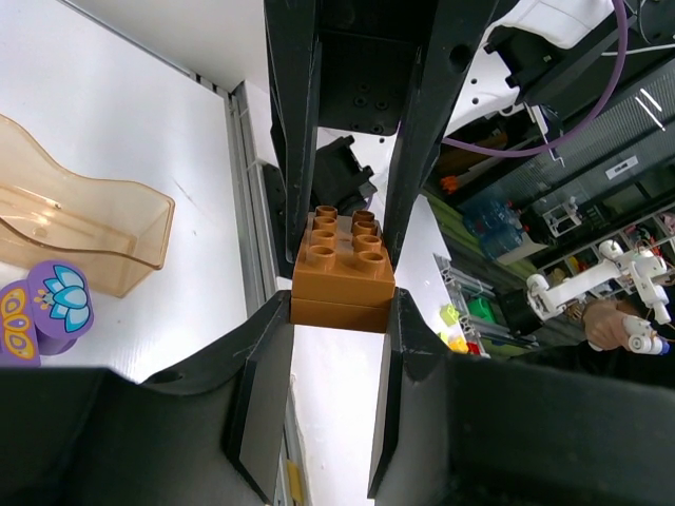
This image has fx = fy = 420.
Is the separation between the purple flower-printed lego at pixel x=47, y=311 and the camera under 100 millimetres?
No
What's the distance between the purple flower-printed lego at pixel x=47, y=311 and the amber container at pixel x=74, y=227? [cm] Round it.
10 centimetres
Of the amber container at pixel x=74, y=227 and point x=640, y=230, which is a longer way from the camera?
Point x=640, y=230
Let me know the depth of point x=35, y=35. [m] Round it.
0.44 metres
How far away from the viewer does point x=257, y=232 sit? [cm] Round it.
54 centimetres
